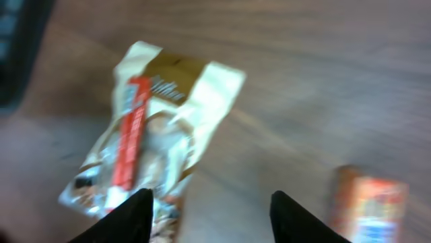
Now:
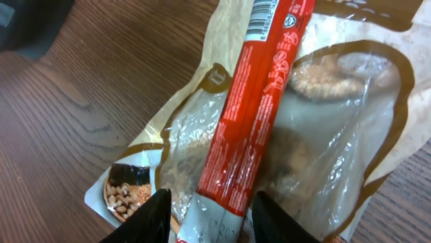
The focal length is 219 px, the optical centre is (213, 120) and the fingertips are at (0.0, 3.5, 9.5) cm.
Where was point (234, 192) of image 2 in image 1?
[126, 182]
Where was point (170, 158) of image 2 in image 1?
[103, 170]
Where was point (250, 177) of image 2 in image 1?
[131, 175]
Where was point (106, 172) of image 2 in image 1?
[71, 182]
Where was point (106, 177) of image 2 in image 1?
[71, 185]
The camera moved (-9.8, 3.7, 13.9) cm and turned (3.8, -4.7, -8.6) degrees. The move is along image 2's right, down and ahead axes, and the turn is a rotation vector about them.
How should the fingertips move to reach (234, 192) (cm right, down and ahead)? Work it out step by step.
In image 1: (126, 182)
Lens distortion: small
With the camera's turn undone = (126, 182) rotated by (-3.8, 4.7, 8.6) degrees = (136, 183)
Parallax in x = 136 - 234 = -98 px
Pixels from centre = 136 - 213 = -77 px
Depth = (focal length * move right - pixels from centre * move ahead) / parallax = (219 * (-9.8) - (-77) * 13.9) / (-98) = (-2146.2 - (-1070.3)) / (-98) = -1075.9 / (-98) = 11.0 cm
Right of the camera = (x - centre x) * depth / focal length = (234 - 213) * 11.0 / 219 = 1.1 cm
Down from the camera = (y - centre y) * depth / focal length = (192 - 120) * 11.0 / 219 = 3.6 cm
From the fingertips = (right, down, depth) - fingertips = (1.1, 3.6, 11.0) - (0.0, 3.5, 9.5) = (1.1, 0.1, 1.5) cm
Would closing now pinch that exact spot? maybe
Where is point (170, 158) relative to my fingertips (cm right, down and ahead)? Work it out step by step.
In image 1: (103, 170)
Lens distortion: small
With the camera's turn undone = (103, 170) rotated by (-3.8, 4.7, 8.6) degrees = (116, 168)
Parallax in x = 116 - 170 = -54 px
Pixels from centre = 116 - 213 = -97 px
Depth = (focal length * move right - pixels from centre * move ahead) / parallax = (219 * (-9.8) - (-97) * 13.9) / (-54) = (-2146.2 - (-1348.3)) / (-54) = -797.9 / (-54) = 14.8 cm
Right of the camera = (x - centre x) * depth / focal length = (170 - 213) * 14.8 / 219 = -2.9 cm
Down from the camera = (y - centre y) * depth / focal length = (158 - 120) * 14.8 / 219 = 2.6 cm
From the fingertips = (right, down, depth) - fingertips = (-2.9, 2.6, 14.8) - (0.0, 3.5, 9.5) = (-2.9, -0.9, 5.3) cm
Would closing now pinch that exact spot? no
